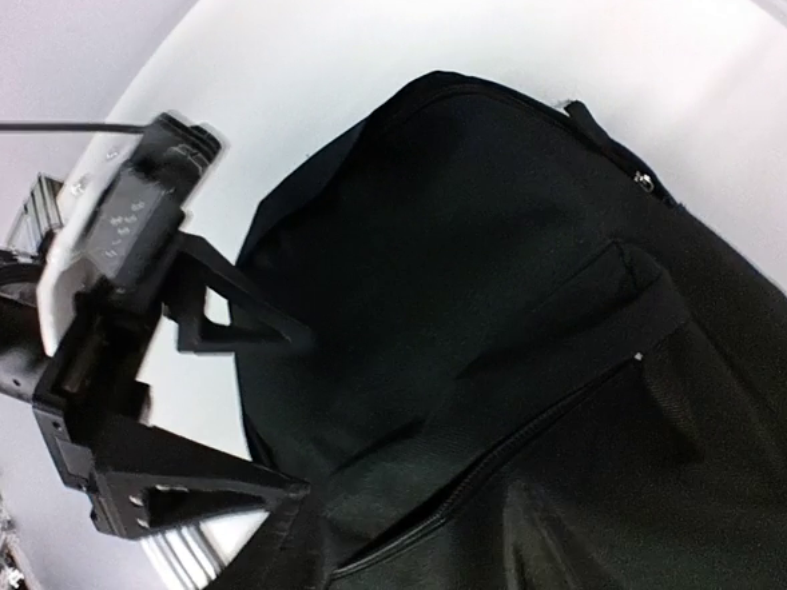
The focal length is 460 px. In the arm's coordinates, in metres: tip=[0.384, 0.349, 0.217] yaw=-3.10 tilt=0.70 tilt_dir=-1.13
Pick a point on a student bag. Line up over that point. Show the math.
Student bag: pixel (535, 297)
Going straight down, the gripper lands at: (475, 450)
Offset right in the picture ≈ 0.018 m
Offset up in the picture ≈ 0.055 m
Picture right, in the arm's axes = (cos(yaw), sin(yaw)) = (cos(-3.10), sin(-3.10)) = (-0.999, -0.042)
Picture up, in the arm's axes = (-sin(yaw), cos(yaw)) = (0.042, -0.999)
Move = offset right × picture right + offset up × picture up = 0.018 × (-0.999, -0.042) + 0.055 × (0.042, -0.999) = (-0.016, -0.056) m
Goal = tip + move = (0.384, 0.349) + (-0.016, -0.056) = (0.368, 0.293) m
Length of the move = √((-0.016)² + (-0.056)²) = 0.058 m
Already lined up (within 0.02 m)? 0.058 ≥ 0.02, so no
